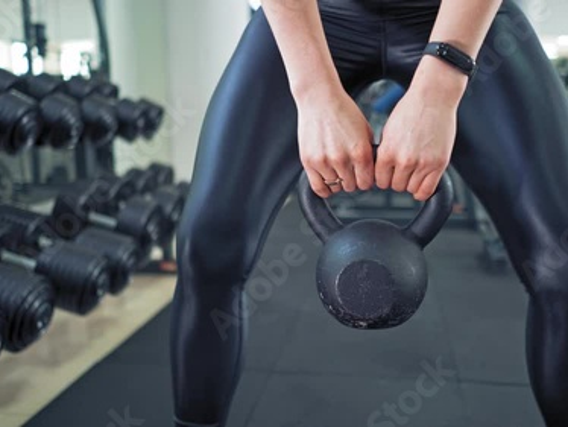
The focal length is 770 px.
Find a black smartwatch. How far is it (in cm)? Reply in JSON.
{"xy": [453, 56], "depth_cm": 95.9}
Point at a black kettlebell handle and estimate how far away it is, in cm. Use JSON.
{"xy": [410, 231], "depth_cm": 97.8}
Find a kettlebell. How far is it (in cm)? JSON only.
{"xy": [374, 260], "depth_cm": 91.7}
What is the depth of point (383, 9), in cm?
109.6
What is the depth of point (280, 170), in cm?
108.8
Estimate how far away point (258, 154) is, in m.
1.073
